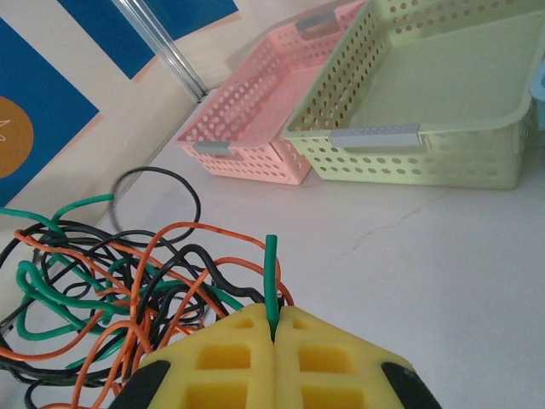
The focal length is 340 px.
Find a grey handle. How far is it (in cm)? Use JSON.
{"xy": [392, 135], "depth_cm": 26.3}
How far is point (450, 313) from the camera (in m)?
0.237
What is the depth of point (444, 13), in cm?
43.3
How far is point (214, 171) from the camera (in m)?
0.524
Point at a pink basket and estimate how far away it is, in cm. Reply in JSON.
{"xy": [230, 115], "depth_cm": 56.1}
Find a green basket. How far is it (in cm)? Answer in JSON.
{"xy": [419, 100], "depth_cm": 39.3}
